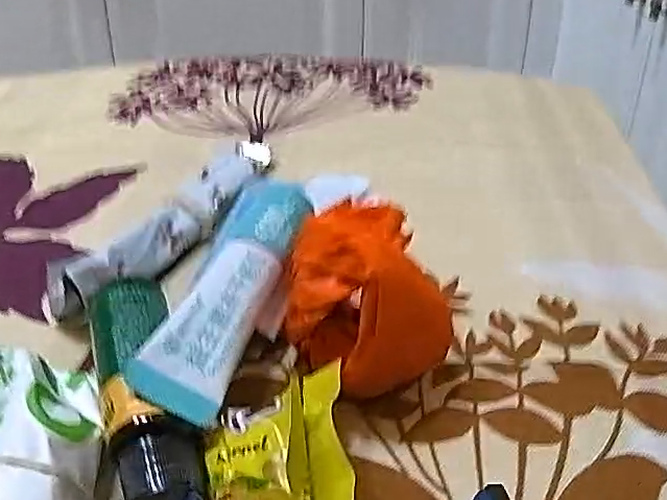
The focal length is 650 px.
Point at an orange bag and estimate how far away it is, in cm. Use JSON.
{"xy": [368, 311], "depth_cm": 15.0}
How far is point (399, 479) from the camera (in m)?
0.15
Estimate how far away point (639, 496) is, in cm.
14.8
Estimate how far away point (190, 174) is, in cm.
25.9
